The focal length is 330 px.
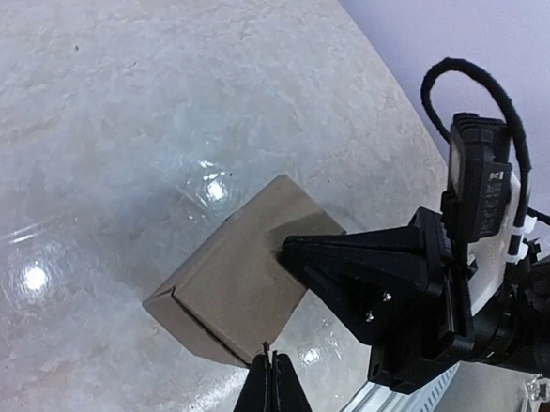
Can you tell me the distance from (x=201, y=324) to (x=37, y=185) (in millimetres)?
182

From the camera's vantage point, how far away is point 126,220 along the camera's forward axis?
0.25 metres

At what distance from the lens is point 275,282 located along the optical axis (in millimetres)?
186

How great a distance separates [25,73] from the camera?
234 mm

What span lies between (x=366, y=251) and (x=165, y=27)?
0.34 m

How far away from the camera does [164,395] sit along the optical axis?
8.68 inches

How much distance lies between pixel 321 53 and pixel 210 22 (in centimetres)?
18.6

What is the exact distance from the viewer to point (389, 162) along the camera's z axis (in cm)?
47.2

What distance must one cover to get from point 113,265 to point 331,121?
1.062ft

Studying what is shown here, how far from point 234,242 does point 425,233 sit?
108 mm

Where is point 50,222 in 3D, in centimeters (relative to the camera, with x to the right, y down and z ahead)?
(-17.5, 1.4, 21.8)

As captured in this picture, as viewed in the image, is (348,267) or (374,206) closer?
(348,267)

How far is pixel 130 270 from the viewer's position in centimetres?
24.2

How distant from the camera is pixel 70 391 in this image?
0.605 feet

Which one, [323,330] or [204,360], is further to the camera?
[323,330]

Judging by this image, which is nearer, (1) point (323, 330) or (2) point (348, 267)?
(2) point (348, 267)

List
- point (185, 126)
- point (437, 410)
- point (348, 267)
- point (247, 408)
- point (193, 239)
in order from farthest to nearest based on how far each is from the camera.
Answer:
point (437, 410)
point (185, 126)
point (193, 239)
point (348, 267)
point (247, 408)

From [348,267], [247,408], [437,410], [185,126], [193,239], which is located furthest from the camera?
[437,410]

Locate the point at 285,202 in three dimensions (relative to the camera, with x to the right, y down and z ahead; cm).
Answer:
(0.7, -0.2, 21.0)

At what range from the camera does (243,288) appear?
0.574 feet

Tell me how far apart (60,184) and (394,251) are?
0.818ft

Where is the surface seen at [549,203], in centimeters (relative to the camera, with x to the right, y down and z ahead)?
(53.9, -0.4, 49.5)

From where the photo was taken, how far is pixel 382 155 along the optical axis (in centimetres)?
46.9
